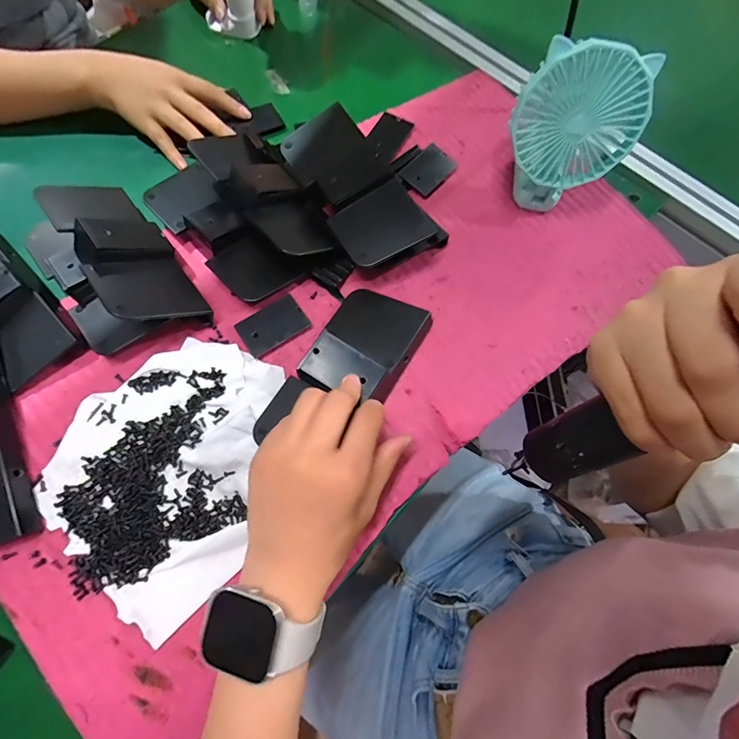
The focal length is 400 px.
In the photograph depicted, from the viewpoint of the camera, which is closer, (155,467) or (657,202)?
(155,467)

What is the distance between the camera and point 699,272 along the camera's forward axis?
0.165 metres

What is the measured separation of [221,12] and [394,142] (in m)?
0.270

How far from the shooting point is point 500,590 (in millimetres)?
384

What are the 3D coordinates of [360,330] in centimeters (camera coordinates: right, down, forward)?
(-0.7, -3.1, 31.8)

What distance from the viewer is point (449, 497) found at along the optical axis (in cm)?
50.8

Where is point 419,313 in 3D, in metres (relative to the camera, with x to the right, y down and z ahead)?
(0.042, -0.048, 0.336)

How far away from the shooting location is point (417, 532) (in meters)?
0.513

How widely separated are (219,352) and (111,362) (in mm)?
87

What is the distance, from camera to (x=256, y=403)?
0.313 metres

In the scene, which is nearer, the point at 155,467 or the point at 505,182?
the point at 155,467

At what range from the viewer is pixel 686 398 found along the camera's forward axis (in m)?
0.154

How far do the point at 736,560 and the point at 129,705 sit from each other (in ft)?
1.218

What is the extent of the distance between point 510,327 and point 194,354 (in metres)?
0.269

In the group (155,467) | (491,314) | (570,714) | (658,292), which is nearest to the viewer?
(658,292)

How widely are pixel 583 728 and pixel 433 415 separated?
0.195 m

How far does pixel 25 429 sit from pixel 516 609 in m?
0.397

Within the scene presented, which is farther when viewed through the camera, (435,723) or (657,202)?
(657,202)

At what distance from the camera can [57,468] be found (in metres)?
0.294

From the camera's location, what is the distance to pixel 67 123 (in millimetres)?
417

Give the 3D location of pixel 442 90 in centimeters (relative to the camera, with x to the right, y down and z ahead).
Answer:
(8.1, -30.7, 43.6)

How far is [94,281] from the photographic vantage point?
28.5 cm

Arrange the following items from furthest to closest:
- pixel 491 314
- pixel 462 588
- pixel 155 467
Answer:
pixel 462 588 > pixel 491 314 > pixel 155 467
